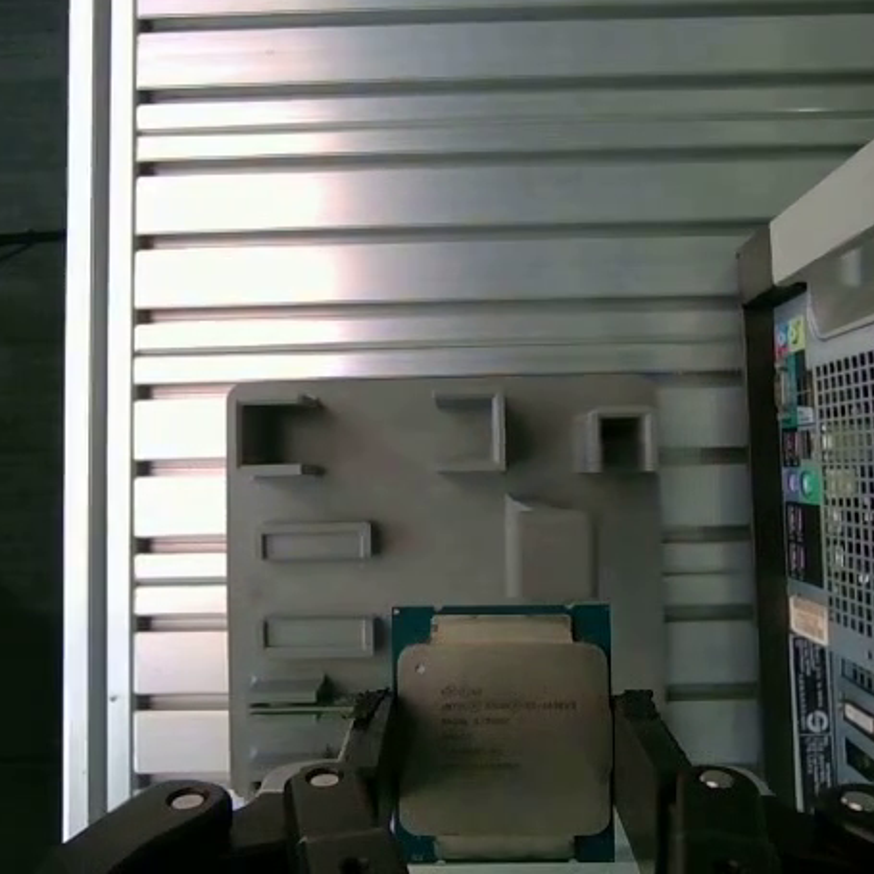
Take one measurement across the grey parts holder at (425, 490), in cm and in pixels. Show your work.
Actual size ≈ 21.6 cm
Opposite edges: (229, 586), (659, 576)
Apparent size = sqrt((659 - 229)^2 + (586 - 576)^2) = 430 px
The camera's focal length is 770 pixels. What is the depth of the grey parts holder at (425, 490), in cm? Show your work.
Depth = focal length * actual size / apparent size = 770 * 21.6 / 430 = 38.7 cm
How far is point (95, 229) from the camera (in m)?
0.40
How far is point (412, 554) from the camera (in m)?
0.38
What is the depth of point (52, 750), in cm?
119.6
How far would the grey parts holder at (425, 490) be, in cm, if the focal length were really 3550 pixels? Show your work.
Depth = focal length * actual size / apparent size = 3550 * 21.6 / 430 = 178.3 cm
